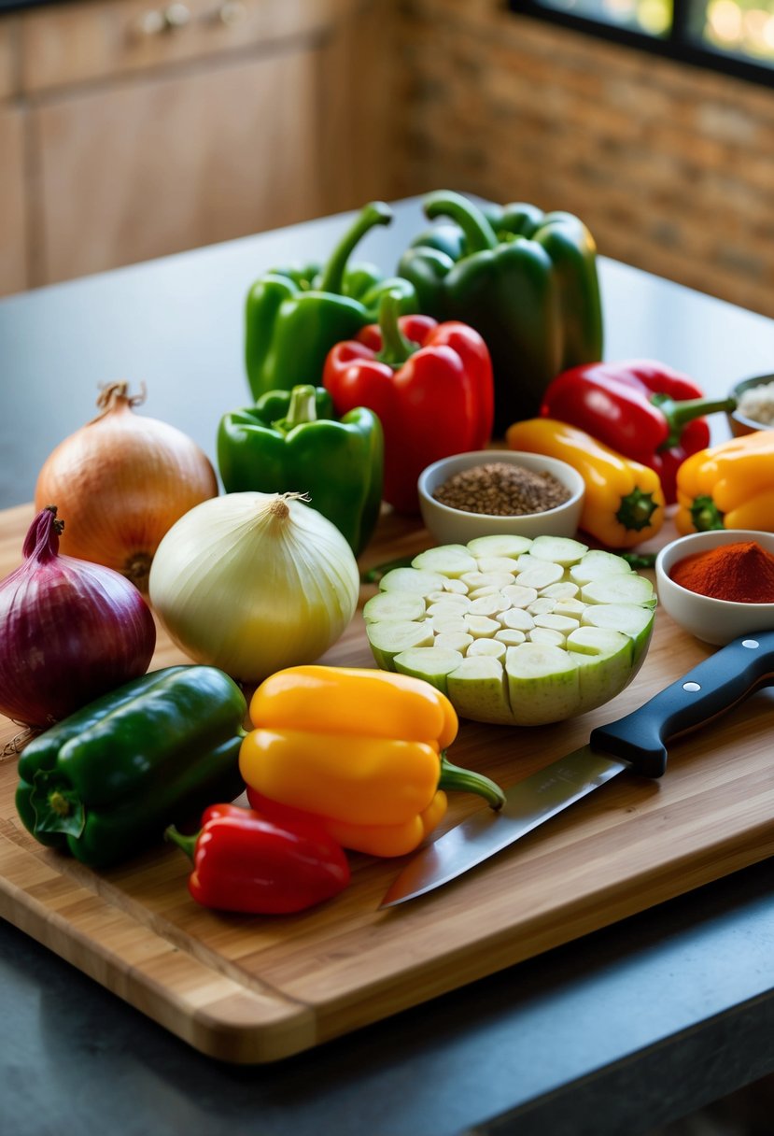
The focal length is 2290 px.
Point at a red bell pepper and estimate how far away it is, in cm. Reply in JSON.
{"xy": [415, 392], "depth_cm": 116.6}
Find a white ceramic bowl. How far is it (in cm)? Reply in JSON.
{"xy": [491, 524], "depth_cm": 110.2}
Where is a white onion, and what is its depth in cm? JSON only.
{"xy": [253, 584], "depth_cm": 99.6}
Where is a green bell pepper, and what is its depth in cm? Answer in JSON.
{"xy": [512, 292], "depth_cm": 124.1}
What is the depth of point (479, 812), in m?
0.936
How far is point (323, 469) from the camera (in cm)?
109.7
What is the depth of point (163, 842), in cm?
92.4
